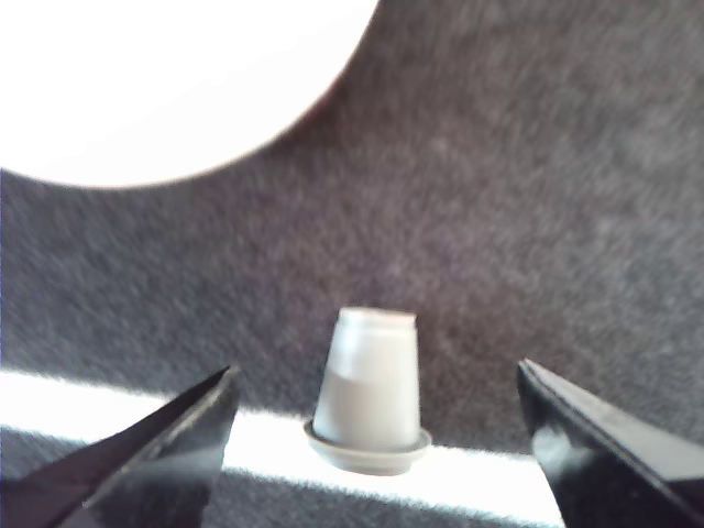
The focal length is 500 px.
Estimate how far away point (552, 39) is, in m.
0.141
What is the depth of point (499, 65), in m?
0.142
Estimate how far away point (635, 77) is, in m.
0.144
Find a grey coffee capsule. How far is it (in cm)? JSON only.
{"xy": [367, 394], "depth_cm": 13.3}
